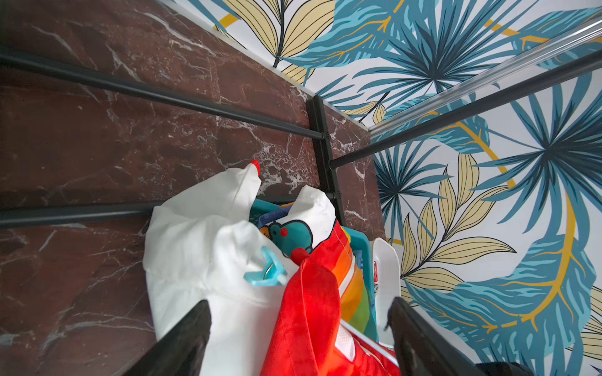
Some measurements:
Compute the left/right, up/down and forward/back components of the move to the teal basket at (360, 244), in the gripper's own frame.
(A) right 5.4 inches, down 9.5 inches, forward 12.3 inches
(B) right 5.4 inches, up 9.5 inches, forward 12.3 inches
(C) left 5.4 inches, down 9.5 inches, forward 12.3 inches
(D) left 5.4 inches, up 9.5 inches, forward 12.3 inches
(A) right 5.4 inches, down 9.5 inches, forward 12.3 inches
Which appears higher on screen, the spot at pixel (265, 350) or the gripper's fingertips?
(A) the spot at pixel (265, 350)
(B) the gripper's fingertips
(B) the gripper's fingertips
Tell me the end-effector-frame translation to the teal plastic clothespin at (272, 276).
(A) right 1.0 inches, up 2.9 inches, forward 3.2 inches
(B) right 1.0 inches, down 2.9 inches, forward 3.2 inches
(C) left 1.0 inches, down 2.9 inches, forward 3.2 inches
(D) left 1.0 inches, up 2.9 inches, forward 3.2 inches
(C) left 1.0 inches, down 2.9 inches, forward 3.2 inches
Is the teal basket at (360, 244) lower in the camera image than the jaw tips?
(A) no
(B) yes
(A) no
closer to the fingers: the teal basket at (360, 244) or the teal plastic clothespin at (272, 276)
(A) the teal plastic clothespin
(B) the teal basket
(A) the teal plastic clothespin
